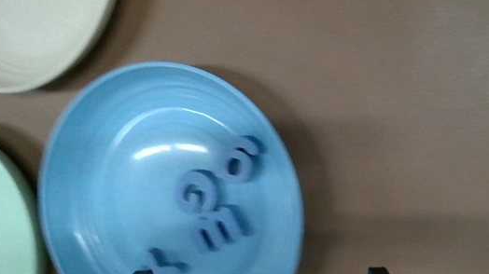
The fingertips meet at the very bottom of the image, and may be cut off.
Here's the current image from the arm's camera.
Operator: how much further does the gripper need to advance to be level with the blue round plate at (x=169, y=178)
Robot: 10.1 centimetres
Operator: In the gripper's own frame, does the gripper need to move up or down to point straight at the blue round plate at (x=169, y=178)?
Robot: up
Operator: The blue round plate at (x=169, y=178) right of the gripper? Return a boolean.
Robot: false
